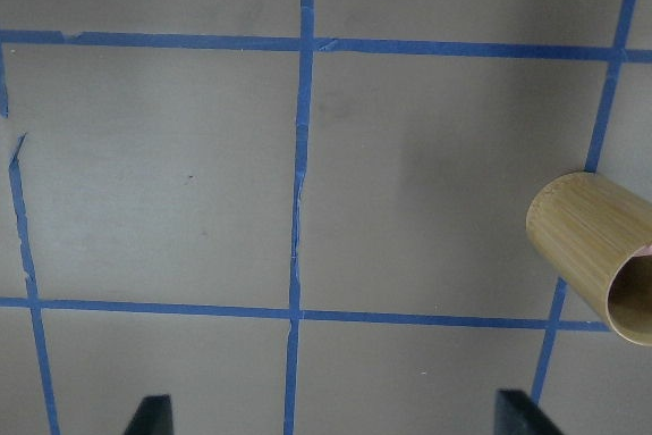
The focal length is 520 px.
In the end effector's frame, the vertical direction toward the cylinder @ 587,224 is up.
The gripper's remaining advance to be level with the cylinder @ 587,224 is 21 cm.
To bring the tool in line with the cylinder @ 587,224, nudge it right.
